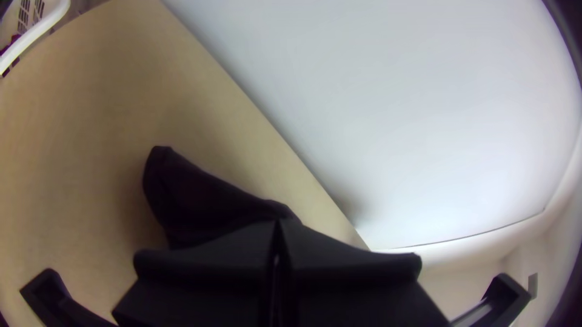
The surface at (113, 126) and the surface at (333, 26): distance? No need to be exact. Answer: 40 cm
Need depth of the surface at (262, 126) from the camera. No need to be exact. Answer: 41 cm
I'd like the distance from the camera to the surface at (117, 111). No need to be exact. Answer: 19 cm
How much deeper does the surface at (333, 26) sit in the image than the surface at (113, 126)? No need to be exact. Answer: 14 cm
Report the depth value at the surface at (214, 94). No need to be exact. Answer: 33 cm
